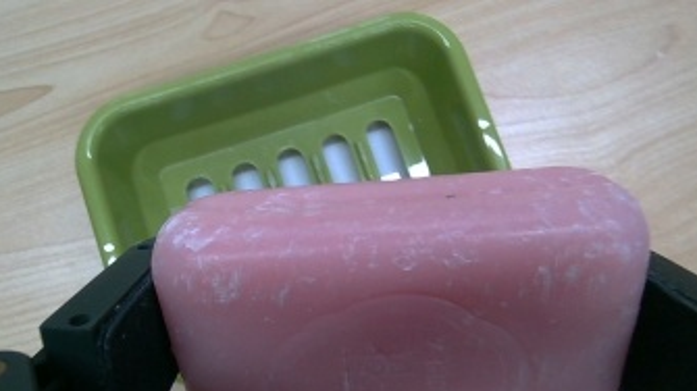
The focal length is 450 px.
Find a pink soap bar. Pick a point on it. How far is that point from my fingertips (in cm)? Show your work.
Where the fingertips would meet: at (375, 279), depth ≈ 11.4 cm
Pink soap bar: at (400, 315), depth ≈ 6.9 cm
Ahead = object depth - fingertip depth = 6.9 - 11.4 = -4.5 cm
Right of the fingertips ≈ 0.0 cm
Down from the fingertips ≈ 0.3 cm
Total distance = √(ahead² + right² + down²) = √((-4.5)² + 0.0² + 0.3²) = 4.5 cm
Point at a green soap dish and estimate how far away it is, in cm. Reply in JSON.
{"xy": [356, 107], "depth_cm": 16.6}
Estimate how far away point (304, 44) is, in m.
0.143
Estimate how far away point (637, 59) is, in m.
0.184
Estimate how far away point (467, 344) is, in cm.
7.1
